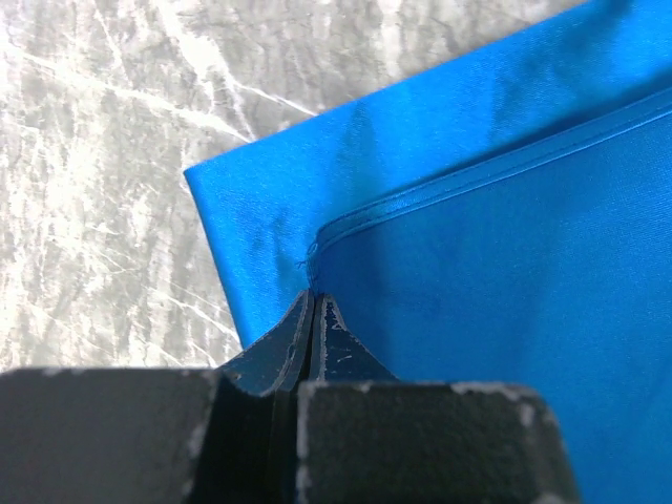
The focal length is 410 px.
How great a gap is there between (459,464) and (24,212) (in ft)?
0.77

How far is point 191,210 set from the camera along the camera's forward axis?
180 mm

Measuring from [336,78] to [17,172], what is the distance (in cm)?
16.2

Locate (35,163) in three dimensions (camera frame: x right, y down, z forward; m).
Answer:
(-0.145, -0.044, 0.197)

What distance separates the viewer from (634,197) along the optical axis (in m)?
0.14

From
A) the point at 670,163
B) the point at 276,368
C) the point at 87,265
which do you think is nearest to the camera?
the point at 276,368

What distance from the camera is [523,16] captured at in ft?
0.50

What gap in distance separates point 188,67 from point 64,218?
9.2cm

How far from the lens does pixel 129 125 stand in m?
0.19

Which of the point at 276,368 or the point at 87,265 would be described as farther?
the point at 87,265

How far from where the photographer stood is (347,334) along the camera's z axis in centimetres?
10.3

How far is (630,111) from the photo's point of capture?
13.8cm

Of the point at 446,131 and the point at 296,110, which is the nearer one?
the point at 446,131

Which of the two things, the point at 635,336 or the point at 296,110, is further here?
the point at 296,110

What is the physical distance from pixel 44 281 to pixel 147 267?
5.7 centimetres

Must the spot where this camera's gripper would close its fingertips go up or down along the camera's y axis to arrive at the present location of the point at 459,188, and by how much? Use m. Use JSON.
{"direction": "up", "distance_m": 0.042}

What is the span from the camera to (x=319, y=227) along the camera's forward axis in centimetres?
16.2

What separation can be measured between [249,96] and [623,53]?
0.454 feet

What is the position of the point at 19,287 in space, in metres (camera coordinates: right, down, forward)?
(-0.154, 0.016, 0.198)

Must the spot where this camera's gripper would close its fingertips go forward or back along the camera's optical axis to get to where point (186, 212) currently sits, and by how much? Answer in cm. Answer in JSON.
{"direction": "forward", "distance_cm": 3.1}

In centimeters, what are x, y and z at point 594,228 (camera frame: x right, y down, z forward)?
(9.1, -0.9, 14.2)

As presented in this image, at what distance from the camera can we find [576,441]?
0.481ft

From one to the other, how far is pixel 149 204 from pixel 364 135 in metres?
0.10

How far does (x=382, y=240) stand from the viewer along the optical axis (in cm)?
15.8

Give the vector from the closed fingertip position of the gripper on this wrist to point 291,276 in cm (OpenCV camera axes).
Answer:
(-1.1, -0.9, 1.6)

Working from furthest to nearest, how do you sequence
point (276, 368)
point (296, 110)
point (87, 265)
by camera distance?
1. point (87, 265)
2. point (296, 110)
3. point (276, 368)

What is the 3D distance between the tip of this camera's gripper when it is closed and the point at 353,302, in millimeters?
18
